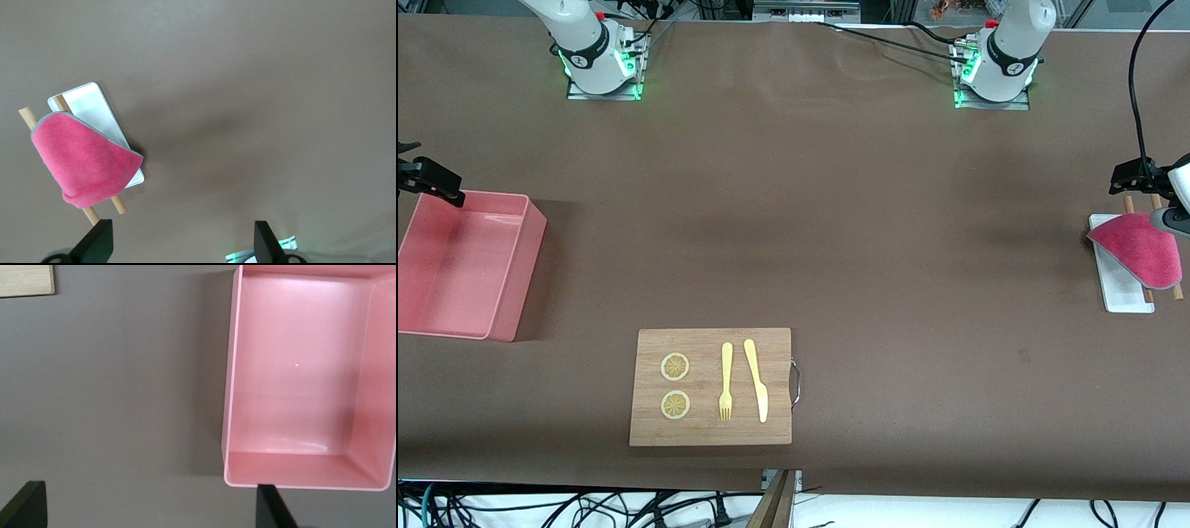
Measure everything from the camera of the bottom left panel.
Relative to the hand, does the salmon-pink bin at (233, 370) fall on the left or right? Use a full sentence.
Relative to the gripper, the salmon-pink bin at (233, 370) is on the right.
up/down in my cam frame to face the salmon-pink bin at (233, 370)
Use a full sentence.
In the camera picture, the vertical way to aim at the salmon-pink bin at (233, 370) is up.
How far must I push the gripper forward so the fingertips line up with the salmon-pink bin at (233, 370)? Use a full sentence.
The axial distance from the jaws to the salmon-pink bin at (233, 370) is 12.5 inches.
